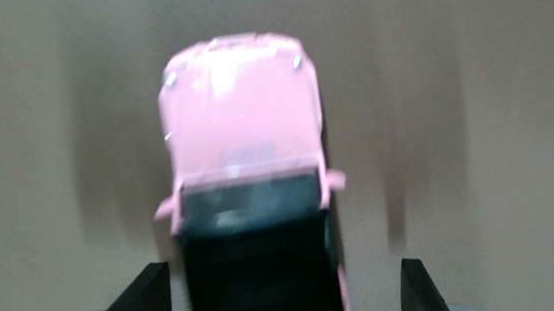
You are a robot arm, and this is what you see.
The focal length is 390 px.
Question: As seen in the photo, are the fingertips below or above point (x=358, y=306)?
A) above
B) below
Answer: A

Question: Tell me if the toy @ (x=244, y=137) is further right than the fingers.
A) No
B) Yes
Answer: A

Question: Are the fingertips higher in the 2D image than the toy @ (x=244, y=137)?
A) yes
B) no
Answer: B

